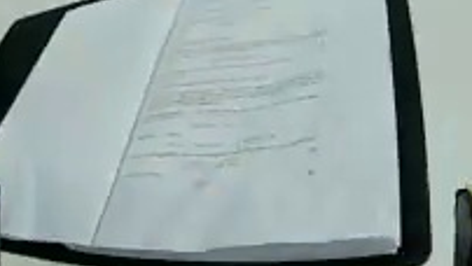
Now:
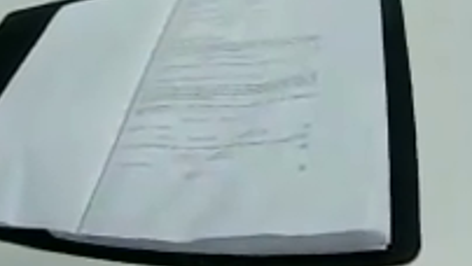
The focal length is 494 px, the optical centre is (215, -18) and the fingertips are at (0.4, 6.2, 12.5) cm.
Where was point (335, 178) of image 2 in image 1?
[344, 181]
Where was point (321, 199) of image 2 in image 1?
[330, 204]
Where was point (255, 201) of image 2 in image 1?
[266, 208]
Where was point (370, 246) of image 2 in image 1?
[380, 250]
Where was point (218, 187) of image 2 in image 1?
[228, 195]
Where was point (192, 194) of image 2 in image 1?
[203, 203]
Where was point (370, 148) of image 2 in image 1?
[378, 149]
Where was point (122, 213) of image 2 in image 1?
[135, 224]
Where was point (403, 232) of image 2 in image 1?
[413, 235]
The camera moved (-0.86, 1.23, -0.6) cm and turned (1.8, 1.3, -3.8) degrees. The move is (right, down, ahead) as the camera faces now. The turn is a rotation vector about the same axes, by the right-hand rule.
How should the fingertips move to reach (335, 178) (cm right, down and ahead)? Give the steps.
Match in image 1: (344, 181)
Lens distortion: too large to triangulate
Depth by eye ≈ 24.3 cm
Right of the camera ≈ 6.3 cm
Down from the camera ≈ 10.4 cm
Offset = (right, down, depth) − fingertips = (6.3, 10.4, 24.3) − (0.4, 6.2, 12.5) = (5.9, 4.2, 11.8) cm
Would the fingertips close on that exact spot? no
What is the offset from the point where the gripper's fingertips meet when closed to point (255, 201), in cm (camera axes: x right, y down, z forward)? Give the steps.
Match in image 1: (266, 208)
Lens distortion: too large to triangulate
Depth by eye ≈ 24.8 cm
Right of the camera ≈ 2.2 cm
Down from the camera ≈ 11.9 cm
Offset = (right, down, depth) − fingertips = (2.2, 11.9, 24.8) − (0.4, 6.2, 12.5) = (1.8, 5.7, 12.3) cm
Would the fingertips close on that exact spot? no
